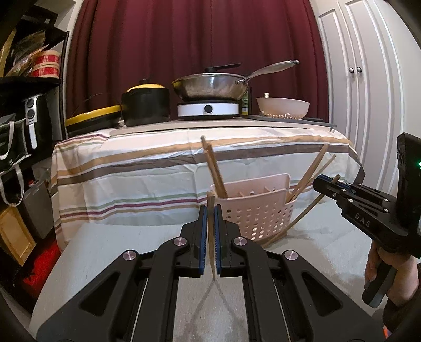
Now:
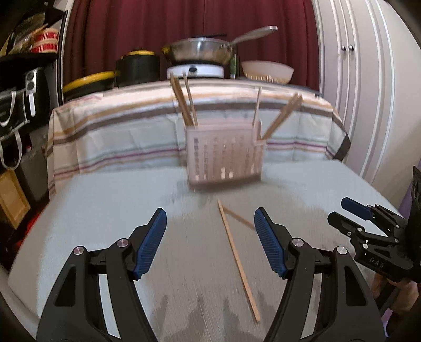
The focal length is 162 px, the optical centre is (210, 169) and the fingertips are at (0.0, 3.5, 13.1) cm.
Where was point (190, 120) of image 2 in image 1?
[224, 192]
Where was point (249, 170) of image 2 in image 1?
[278, 229]
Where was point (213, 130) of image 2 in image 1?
[246, 199]
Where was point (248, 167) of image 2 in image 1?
[278, 226]
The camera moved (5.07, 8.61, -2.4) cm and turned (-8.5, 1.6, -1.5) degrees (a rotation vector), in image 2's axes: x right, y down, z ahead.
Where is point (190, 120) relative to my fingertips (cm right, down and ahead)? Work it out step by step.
Same point in image 1: (224, 192)
Lens distortion: small
With the camera's turn undone = (224, 192) rotated by (8.5, -1.6, 1.5) degrees = (219, 168)
Disparity in y = 168 − 120 = 48 px
Pixels from centre = 168 − 169 = -1 px
Depth = (focal length × move down − pixels from centre × move ahead) / disparity = (162 × 8.61 − (-1) × (-2.4)) / 48 = (1394.82 − 2.4) / 48 = 1392.42 / 48 = 29.0 cm
Right of the camera ≈ -3.6 cm
Down from the camera ≈ -9.3 cm
From the fingertips = (right, down, depth) − fingertips = (-3.6, -9.3, 29.0) − (0.0, 3.5, 13.1) = (-3.6, -12.8, 15.9) cm
If I closed now, would that point be between the fingertips? no
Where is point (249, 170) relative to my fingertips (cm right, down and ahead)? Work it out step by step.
Same point in image 1: (278, 229)
Lens distortion: too large to triangulate
Depth ≈ 37.8 cm
Right of the camera = (x − centre x) × depth / focal length = (249 − 210) × 37.8 / 162 = 9.1 cm
Down from the camera = (y − centre y) × depth / focal length = (170 − 169) × 37.8 / 162 = 0.2 cm
From the fingertips = (right, down, depth) − fingertips = (9.1, 0.2, 37.8) − (0.0, 3.5, 13.1) = (9.1, -3.3, 24.7) cm
If I closed now, would that point be between the fingertips? no
